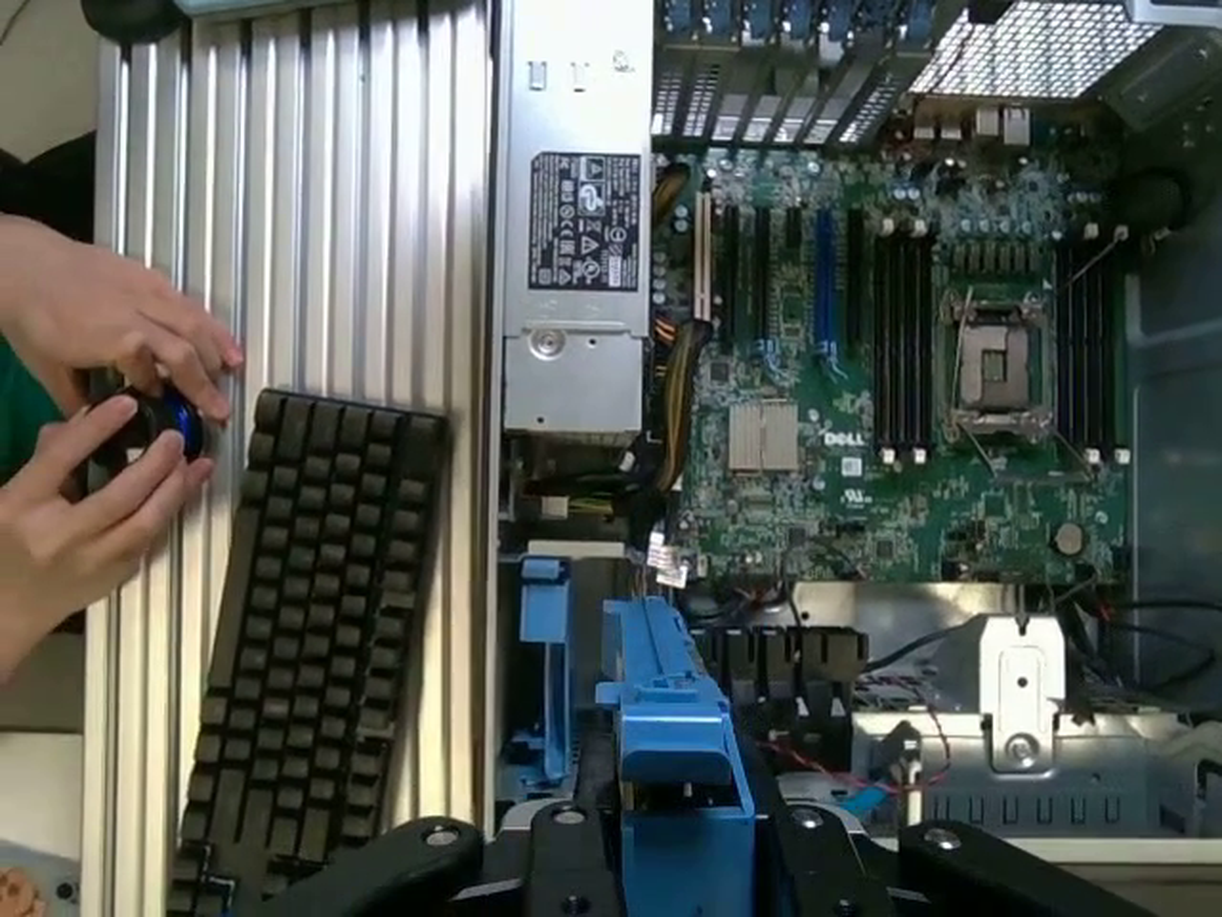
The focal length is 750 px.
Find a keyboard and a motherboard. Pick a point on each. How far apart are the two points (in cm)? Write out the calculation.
Keyboard: pixel (308, 633), depth ~ 46.7 cm
Motherboard: pixel (898, 344), depth ~ 49.4 cm
Difference in the image plane ~ 42.1 cm
Depth difference = 49.4 - 46.7 = 2.7 cm
Total distance = sqrt(difference in the image plane**2 + depth difference**2) = sqrt(42.1**2 + 2.7**2) = 42.2 cm
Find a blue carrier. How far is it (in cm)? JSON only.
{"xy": [673, 734], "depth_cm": 11.1}
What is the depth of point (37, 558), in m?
0.438
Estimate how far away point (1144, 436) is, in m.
0.488
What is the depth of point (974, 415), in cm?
49.4
